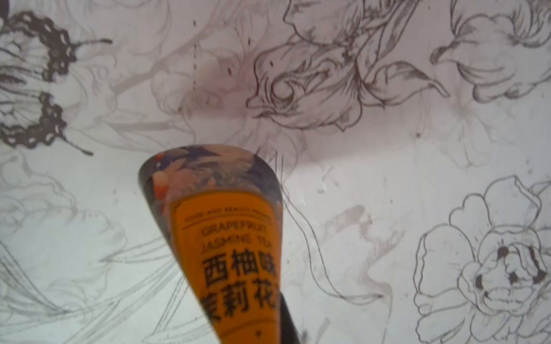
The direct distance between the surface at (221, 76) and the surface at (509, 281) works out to 7.3 in.
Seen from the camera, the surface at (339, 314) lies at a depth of 6.5 in.
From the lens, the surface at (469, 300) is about 6.9 in away.
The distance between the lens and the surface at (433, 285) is 6.6 in.
